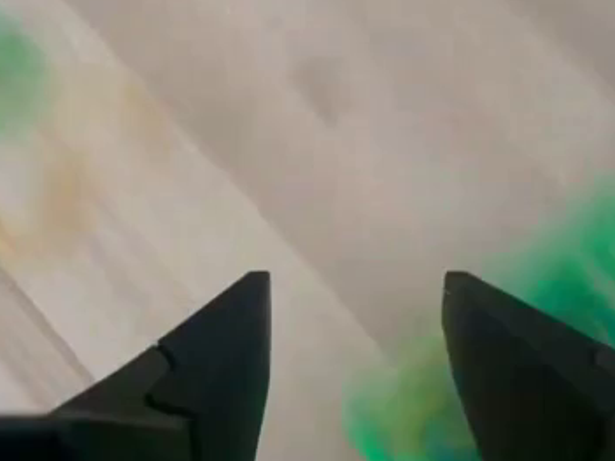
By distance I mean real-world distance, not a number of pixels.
How far is point <44, 113> located from point <18, 20>?

47 mm

What's the depth of point <44, 113> in this frame?

245 mm

Find the distance between point <384, 63> and point <603, 49>.

93 mm

